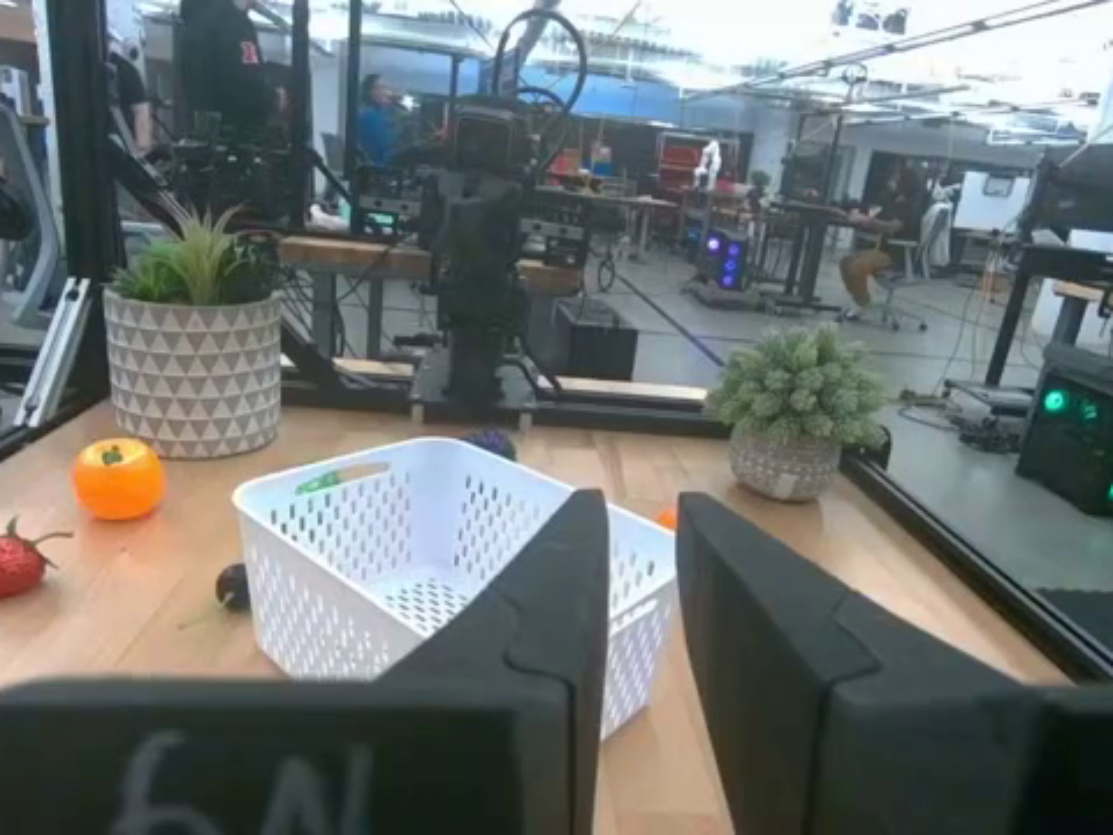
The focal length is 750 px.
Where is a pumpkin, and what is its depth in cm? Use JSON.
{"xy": [119, 465], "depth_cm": 48.5}
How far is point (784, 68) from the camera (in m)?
4.578
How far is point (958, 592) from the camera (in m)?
0.527
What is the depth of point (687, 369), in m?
3.737
